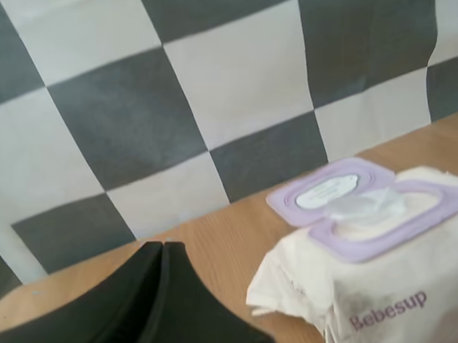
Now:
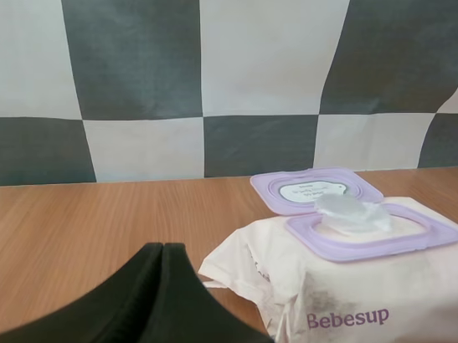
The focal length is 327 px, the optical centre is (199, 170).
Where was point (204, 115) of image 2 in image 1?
[209, 149]
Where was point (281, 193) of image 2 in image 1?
[298, 204]
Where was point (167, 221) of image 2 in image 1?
[208, 258]
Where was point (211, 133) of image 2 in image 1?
[221, 162]
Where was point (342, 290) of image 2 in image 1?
[374, 286]
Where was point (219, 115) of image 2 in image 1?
[223, 143]
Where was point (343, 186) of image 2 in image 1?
[354, 177]
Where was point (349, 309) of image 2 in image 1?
[386, 302]
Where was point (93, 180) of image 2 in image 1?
[133, 239]
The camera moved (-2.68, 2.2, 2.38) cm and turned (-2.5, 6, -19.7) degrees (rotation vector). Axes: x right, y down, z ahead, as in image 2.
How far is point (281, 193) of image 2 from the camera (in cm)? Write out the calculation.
In image 1: (298, 204)
Lens distortion: small
With the camera's turn undone = (298, 204) rotated by (2.5, -6, 19.7) degrees = (248, 214)
Disparity in x = 248 − 281 = -33 px
Pixels from centre = 248 − 199 = 49 px
Depth = (focal length × move right − pixels from centre × move ahead) ÷ disparity = (327 × (-2.68) − 49 × 2.38) ÷ (-33) = (-876.36 − 116.62) ÷ (-33) = -992.98 ÷ (-33) = 30.1 cm
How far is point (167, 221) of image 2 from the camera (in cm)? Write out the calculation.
In image 1: (208, 258)
Lens distortion: small
With the camera's turn undone = (208, 258) rotated by (2.5, -6, 19.7) degrees = (147, 236)
Disparity in x = 147 − 167 = -20 px
Pixels from centre = 147 − 199 = -52 px
Depth = (focal length × move right − pixels from centre × move ahead) ÷ disparity = (327 × (-2.68) − (-52) × 2.38) ÷ (-20) = (-876.36 − (-123.76)) ÷ (-20) = -752.6 ÷ (-20) = 37.6 cm
